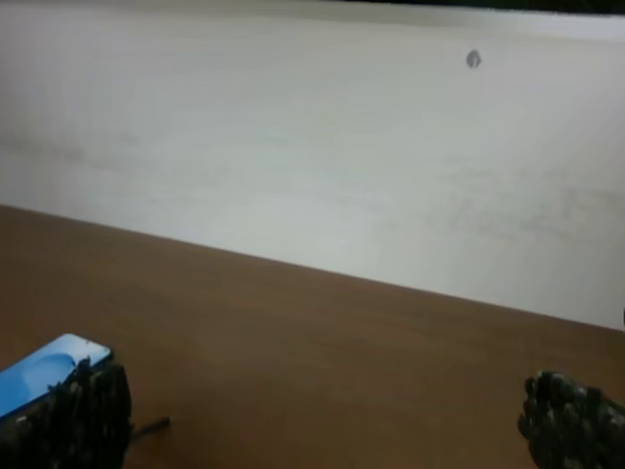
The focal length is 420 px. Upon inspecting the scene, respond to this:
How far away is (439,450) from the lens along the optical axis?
0.38 m

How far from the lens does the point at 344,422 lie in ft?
1.34

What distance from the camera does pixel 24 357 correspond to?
47.5cm

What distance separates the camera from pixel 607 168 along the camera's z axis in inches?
19.90

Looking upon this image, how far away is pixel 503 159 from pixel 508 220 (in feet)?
0.28

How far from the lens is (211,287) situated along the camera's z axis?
62.7cm

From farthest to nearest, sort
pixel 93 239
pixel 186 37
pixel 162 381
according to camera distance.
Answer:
1. pixel 93 239
2. pixel 186 37
3. pixel 162 381

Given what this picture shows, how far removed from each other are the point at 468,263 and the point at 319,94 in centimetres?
32.5

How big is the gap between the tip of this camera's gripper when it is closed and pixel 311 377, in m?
0.39

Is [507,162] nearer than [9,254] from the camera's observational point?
Yes

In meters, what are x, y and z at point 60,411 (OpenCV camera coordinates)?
(-0.043, 0.030, 0.074)

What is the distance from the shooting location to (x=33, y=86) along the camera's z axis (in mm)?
753

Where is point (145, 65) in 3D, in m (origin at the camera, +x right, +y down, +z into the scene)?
(-0.258, -0.261, 0.665)

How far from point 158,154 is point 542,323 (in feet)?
2.14

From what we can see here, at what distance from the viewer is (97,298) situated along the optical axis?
58.5 cm

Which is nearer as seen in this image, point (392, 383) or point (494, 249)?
point (392, 383)

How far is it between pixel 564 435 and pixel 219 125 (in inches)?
25.45

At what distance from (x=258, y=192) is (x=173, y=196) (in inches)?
6.38

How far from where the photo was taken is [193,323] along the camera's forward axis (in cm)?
54.5

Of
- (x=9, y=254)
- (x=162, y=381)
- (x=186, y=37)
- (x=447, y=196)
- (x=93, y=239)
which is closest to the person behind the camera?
(x=162, y=381)

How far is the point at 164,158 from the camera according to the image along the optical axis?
716 mm

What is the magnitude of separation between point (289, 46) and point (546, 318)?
531 mm

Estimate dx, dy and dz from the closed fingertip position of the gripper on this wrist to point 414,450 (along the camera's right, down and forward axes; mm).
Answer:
(89, 163, 287)

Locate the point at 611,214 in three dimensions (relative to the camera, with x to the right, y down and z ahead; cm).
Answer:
(38.6, -2.6, 52.2)

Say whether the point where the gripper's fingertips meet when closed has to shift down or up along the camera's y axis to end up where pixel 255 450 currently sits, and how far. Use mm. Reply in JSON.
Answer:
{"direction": "down", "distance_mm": 157}

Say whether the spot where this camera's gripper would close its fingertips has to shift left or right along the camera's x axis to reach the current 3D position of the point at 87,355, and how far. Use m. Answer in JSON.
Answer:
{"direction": "left", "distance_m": 0.248}

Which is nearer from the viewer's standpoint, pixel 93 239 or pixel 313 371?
pixel 313 371
